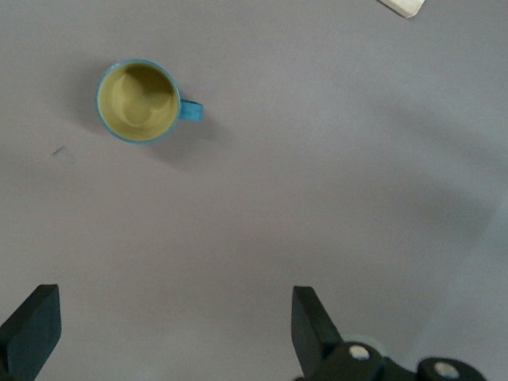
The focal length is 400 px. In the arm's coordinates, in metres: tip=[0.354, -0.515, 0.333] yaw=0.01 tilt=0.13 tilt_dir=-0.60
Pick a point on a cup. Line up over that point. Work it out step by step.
Cup: at (140, 102)
Going straight down, the gripper lands at: (162, 165)
Error right in the image ≈ -0.023 m
Error up in the image ≈ 0.079 m
Image right, in the arm's axes = (cos(yaw), sin(yaw)) = (cos(0.01), sin(0.01)) = (1.000, 0.010)
Image up, in the arm's axes = (-sin(yaw), cos(yaw)) = (-0.010, 1.000)
Move = error right × image right + error up × image up = -0.023 × (1.000, 0.010) + 0.079 × (-0.010, 1.000) = (-0.024, 0.079) m
Goal = tip + move = (0.354, -0.515) + (-0.024, 0.079) = (0.330, -0.436) m
Length of the move = √((-0.024)² + 0.079²) = 0.083 m
Lined up already (within 0.02 m)? 0.083 ≥ 0.02, so no
